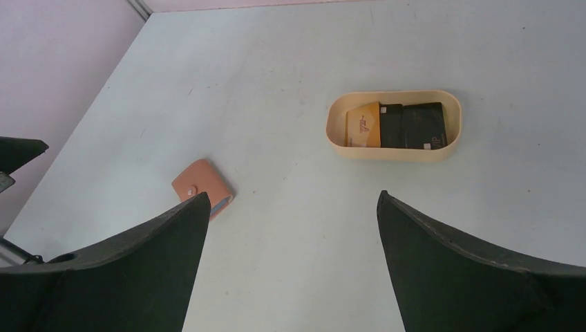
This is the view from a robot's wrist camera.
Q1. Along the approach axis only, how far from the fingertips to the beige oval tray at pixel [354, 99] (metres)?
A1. 0.302 metres

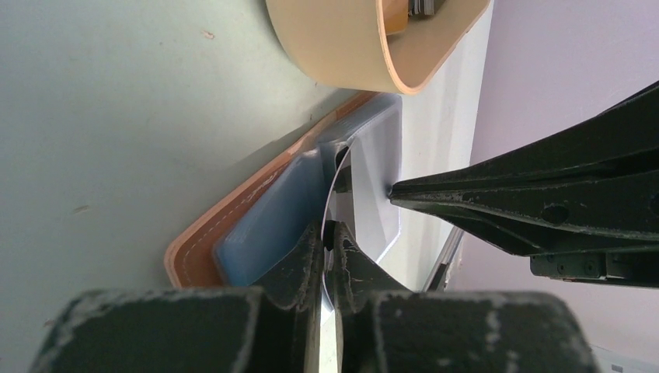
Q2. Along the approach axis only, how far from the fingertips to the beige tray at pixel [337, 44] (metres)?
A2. 0.013 metres

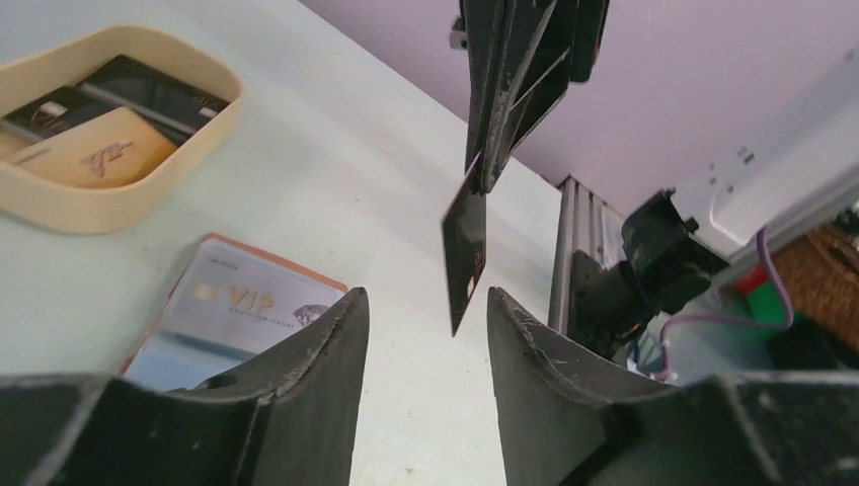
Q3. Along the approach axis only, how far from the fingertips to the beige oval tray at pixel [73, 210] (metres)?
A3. 0.081 metres

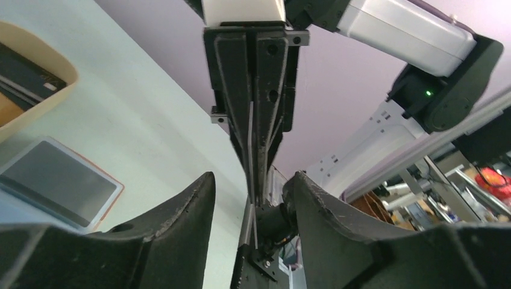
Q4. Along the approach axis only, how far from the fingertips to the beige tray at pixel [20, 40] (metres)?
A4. 0.220 metres

